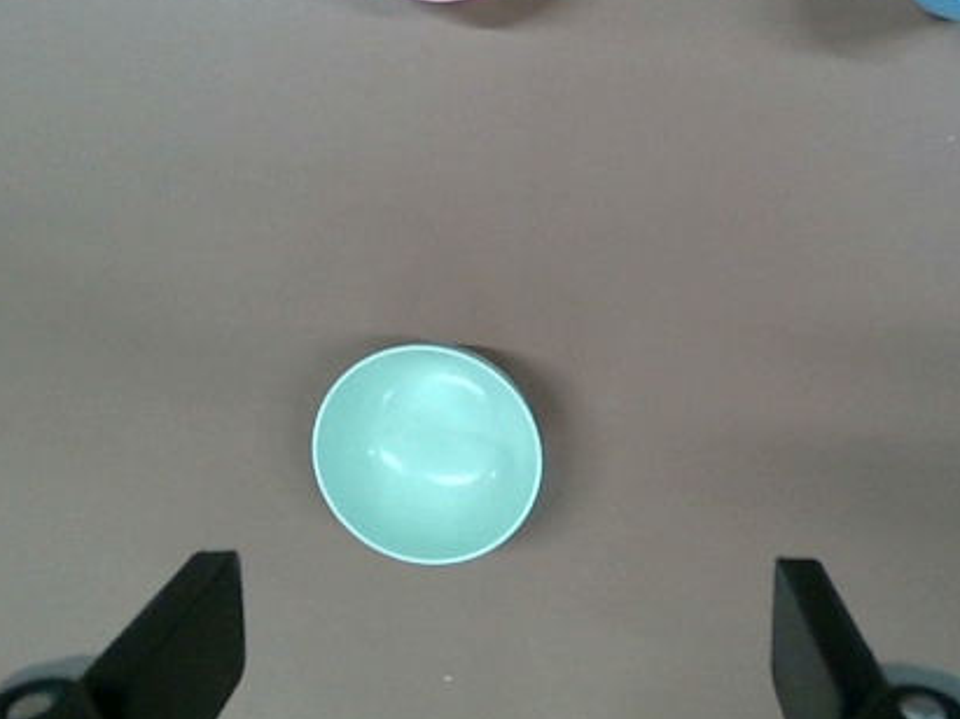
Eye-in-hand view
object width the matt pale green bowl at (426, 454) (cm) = 13.5
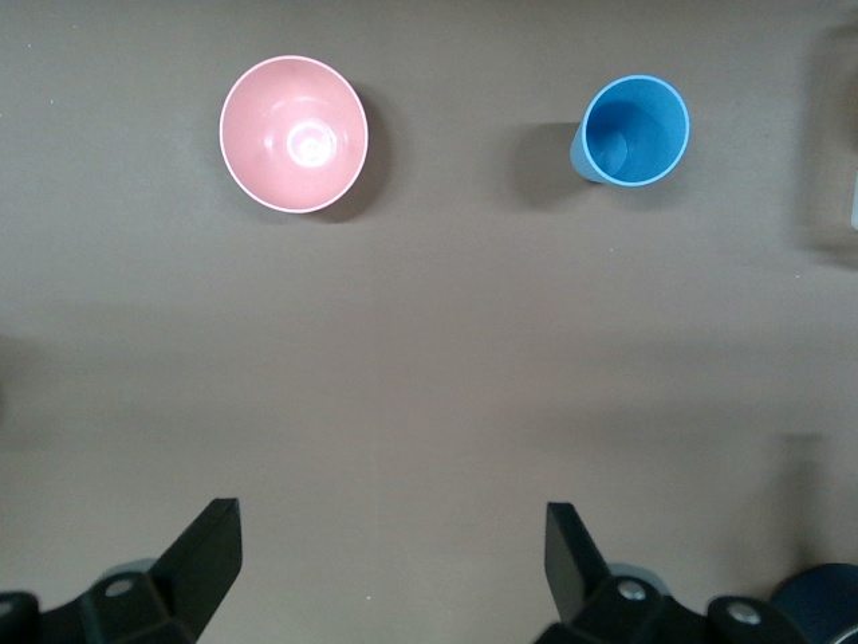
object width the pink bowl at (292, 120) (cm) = 13.5
